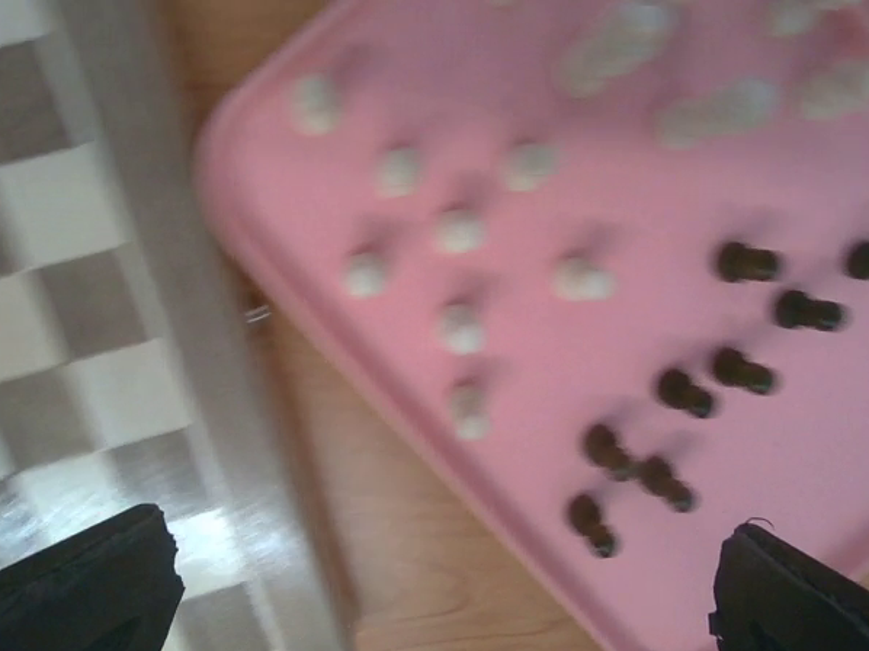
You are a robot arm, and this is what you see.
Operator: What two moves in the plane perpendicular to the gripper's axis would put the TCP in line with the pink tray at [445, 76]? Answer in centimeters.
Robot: Left: 0.3 centimeters, up: 7.1 centimeters
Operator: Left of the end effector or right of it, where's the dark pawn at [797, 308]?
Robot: Right
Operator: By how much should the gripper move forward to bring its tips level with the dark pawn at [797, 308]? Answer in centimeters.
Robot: 14.1 centimeters
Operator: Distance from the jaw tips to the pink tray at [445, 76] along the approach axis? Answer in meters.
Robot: 0.148 meters
